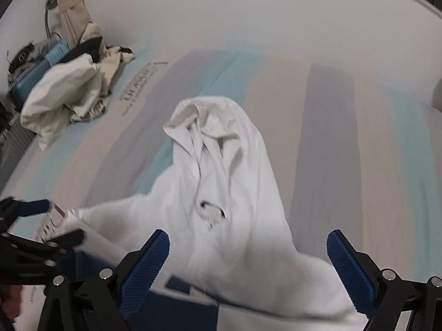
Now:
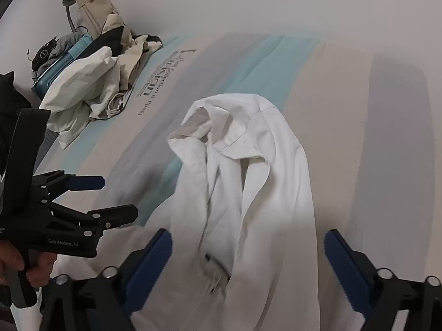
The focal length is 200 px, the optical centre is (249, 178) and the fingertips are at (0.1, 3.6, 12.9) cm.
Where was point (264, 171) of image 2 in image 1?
[236, 144]
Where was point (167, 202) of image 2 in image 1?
[168, 170]
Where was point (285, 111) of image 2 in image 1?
[243, 109]
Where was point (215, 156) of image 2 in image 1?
[200, 136]
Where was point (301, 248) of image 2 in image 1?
[269, 194]
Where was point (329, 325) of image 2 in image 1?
[300, 243]
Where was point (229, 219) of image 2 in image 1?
[216, 175]
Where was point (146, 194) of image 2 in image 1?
[142, 172]
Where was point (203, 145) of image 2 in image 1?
[189, 131]
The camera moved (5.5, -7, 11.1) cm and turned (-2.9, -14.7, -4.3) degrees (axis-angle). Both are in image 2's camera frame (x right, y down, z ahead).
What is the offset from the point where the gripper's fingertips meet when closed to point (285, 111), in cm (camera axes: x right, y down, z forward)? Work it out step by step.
In image 1: (243, 109)
Lens distortion: small
Corrected for the turn = (243, 109) rotated by (2.9, 14.7, 4.3) degrees = (301, 97)
Shift in x = 301 - 285 = 16 px
Pixels from centre = 301 - 249 = 52 px
Depth = (focal length × move right - pixels from centre × move ahead) / shift = (200 × 5.5 - 52 × 11.1) / 16 = (1100 - 577.2) / 16 = 522.8 / 16 = 32.7 cm
Right of the camera ≈ 6.2 cm
Down from the camera ≈ -11.5 cm
Offset = (right, down, depth) - fingertips = (6.2, -11.5, 32.7) - (0.1, 3.6, 12.9) = (6.1, -15.1, 19.8) cm
Between the fingers? no
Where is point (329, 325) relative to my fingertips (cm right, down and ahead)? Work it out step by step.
In image 1: (300, 243)
Lens distortion: too large to triangulate
Depth by eye ≈ 17.5 cm
Right of the camera ≈ 9.6 cm
Down from the camera ≈ 17.4 cm
Offset = (right, down, depth) - fingertips = (9.6, 17.4, 17.5) - (0.1, 3.6, 12.9) = (9.5, 13.8, 4.6) cm
Between the fingers? no
